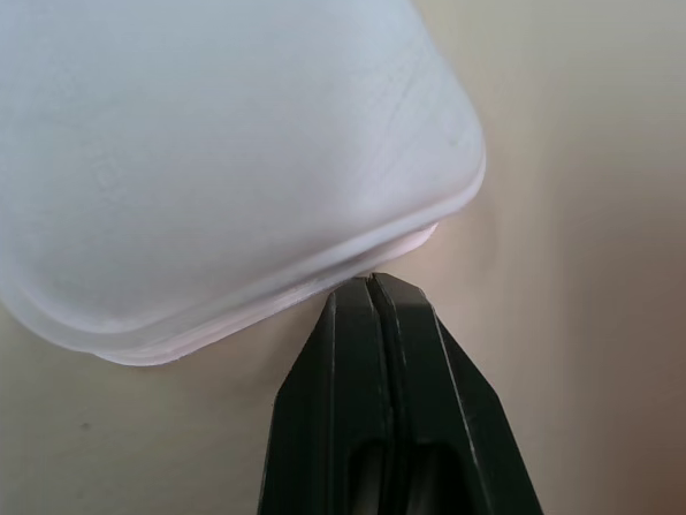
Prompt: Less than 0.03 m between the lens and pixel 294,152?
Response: nope

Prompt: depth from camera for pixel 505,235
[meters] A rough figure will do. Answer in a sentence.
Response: Pixel 505,235 has a depth from the camera of 0.10 m.

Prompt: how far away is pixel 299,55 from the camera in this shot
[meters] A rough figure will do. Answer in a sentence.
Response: Looking through the camera, pixel 299,55 is about 0.09 m away.

